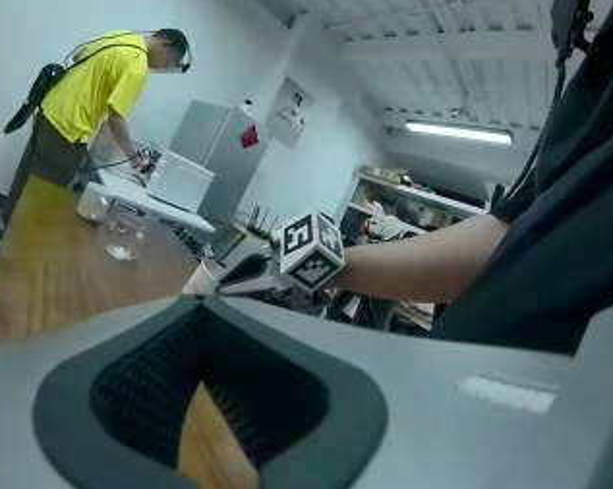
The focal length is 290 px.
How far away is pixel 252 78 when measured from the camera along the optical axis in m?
2.438

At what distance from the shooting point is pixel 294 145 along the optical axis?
2.967m

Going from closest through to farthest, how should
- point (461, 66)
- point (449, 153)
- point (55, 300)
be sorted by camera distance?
point (55, 300), point (461, 66), point (449, 153)

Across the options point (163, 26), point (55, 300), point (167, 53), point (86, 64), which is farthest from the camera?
point (163, 26)

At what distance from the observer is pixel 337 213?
4042 mm

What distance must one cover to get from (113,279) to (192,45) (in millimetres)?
2234

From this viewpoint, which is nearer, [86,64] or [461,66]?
[86,64]

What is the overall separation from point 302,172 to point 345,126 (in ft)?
2.930

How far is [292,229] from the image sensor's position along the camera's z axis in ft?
1.418

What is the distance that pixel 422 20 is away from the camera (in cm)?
212.8

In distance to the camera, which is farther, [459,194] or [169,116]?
[459,194]

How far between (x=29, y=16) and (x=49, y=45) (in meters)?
0.275

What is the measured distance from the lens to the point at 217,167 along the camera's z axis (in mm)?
1960

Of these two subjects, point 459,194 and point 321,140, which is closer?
point 321,140

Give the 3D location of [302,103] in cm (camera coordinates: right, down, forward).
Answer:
(2.5, -141.1, 281.1)

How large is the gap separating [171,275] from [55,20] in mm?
2105

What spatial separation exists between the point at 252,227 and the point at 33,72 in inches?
85.15

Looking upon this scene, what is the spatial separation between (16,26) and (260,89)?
2225mm

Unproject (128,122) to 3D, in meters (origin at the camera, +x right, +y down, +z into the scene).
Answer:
(-1.337, -0.895, 1.808)

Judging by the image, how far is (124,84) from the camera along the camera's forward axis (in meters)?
1.026

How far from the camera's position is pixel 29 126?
4.333 feet

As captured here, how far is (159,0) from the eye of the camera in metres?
1.535

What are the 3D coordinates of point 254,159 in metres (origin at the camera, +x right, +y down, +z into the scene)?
(-0.385, -0.650, 2.198)
